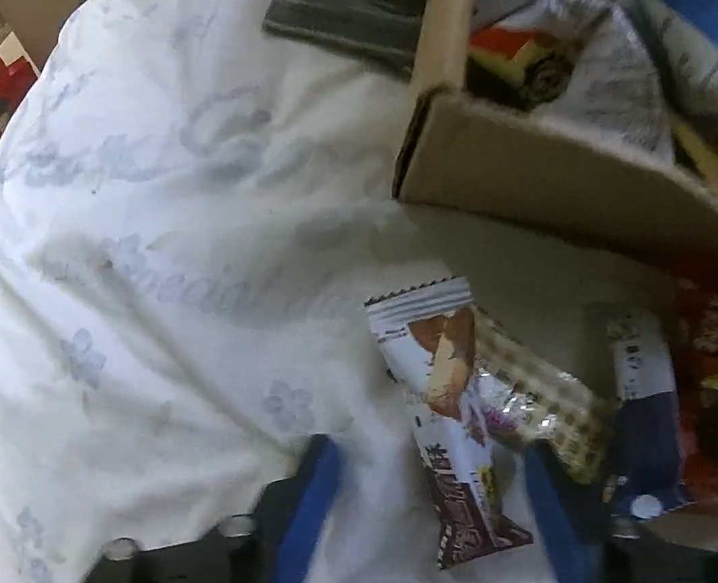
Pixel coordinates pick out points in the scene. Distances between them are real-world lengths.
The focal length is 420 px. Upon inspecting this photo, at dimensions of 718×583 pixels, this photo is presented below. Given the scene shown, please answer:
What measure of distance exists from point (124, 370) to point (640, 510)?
17.2cm

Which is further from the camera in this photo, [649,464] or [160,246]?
[160,246]

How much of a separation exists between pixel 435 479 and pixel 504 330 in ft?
0.173

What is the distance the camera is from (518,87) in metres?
0.115

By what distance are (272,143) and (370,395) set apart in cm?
10.5

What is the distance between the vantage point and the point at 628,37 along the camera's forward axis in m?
0.081

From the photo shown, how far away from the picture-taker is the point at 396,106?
163mm

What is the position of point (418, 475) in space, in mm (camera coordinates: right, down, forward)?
(17, 55, 116)

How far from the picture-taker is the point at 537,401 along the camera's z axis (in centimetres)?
11.7

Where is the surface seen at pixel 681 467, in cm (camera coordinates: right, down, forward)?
(9.4, 5.1, 8.8)

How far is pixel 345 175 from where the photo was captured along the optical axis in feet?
0.493

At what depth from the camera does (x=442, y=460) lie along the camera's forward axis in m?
0.103

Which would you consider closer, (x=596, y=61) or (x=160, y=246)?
(x=596, y=61)

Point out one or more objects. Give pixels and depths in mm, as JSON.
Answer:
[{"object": "brown-and-white wafer packet", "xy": [454, 421], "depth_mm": 102}, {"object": "bed", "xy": [156, 245], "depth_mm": 138}]

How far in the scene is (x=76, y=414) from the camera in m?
0.123

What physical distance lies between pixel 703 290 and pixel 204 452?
0.167 metres

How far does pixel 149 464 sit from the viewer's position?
0.388 feet

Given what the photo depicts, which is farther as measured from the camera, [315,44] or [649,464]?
[315,44]
